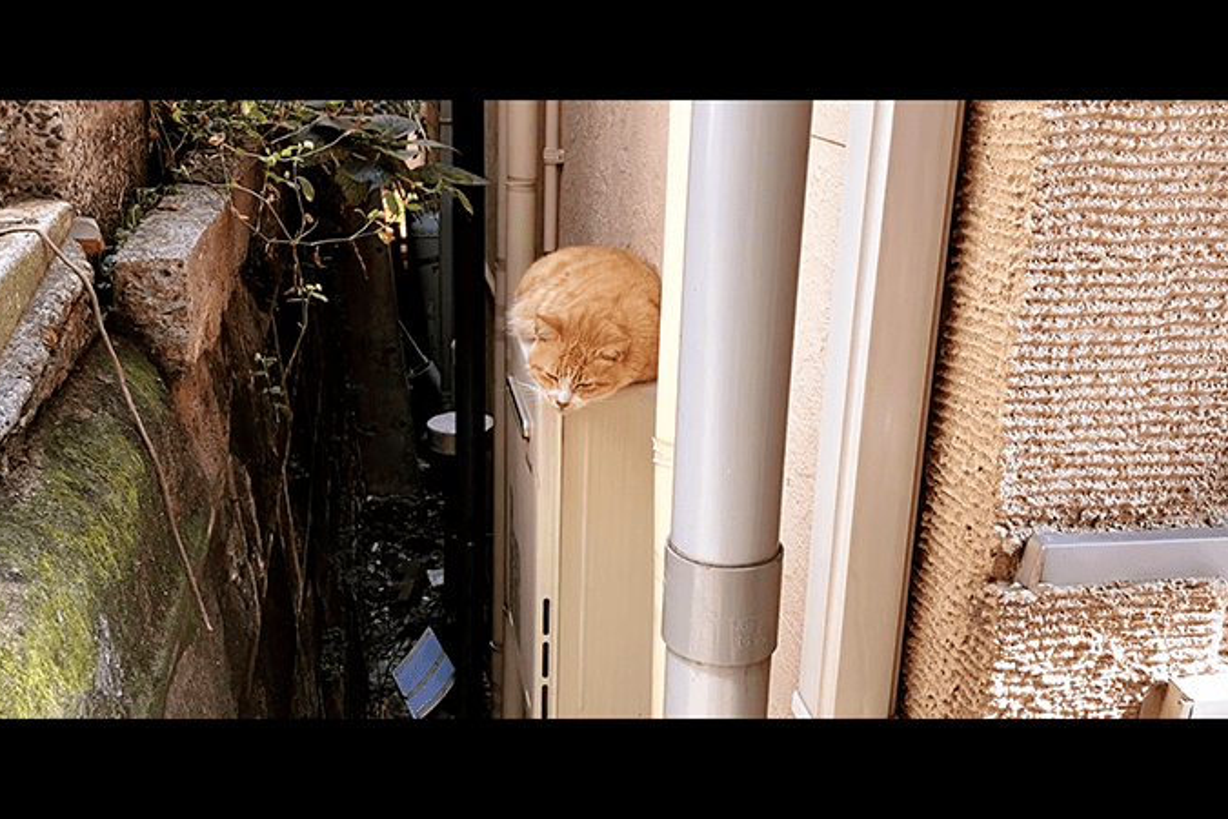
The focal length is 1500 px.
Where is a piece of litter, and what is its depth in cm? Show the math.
Pixel: (424, 676)
Endpoints: (419, 717), (430, 626)
Span in the image = sqrt((430 - 419)**2 + (717 - 626)**2) = 92 px
Physical span ~ 18.1 cm
Depth = focal length * physical span / span in the image = 1500 * 18.1 / 92 = 295.1 cm
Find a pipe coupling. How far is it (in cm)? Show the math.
Pixel: (721, 608)
Endpoints: (664, 596), (777, 621)
Span in the image = sqrt((777 - 664)**2 + (621 - 596)**2) = 116 px
Physical span ~ 9.0 cm
Depth = focal length * physical span / span in the image = 1500 * 9.0 / 116 = 116.4 cm
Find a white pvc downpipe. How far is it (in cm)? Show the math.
Pixel: (734, 403)
Endpoints: (712, 714), (750, 102)
Span in the image = sqrt((750 - 712)**2 + (714 - 102)**2) = 613 px
Physical span ~ 45.7 cm
Depth = focal length * physical span / span in the image = 1500 * 45.7 / 613 = 111.8 cm
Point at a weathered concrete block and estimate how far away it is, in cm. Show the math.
Pixel: (179, 275)
Endpoints: (161, 368), (204, 186)
Span in the image = sqrt((204 - 161)**2 + (368 - 186)**2) = 187 px
Physical span ~ 22.4 cm
Depth = focal length * physical span / span in the image = 1500 * 22.4 / 187 = 179.7 cm
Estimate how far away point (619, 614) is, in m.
2.256
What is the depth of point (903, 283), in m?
1.344
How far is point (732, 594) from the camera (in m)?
1.153
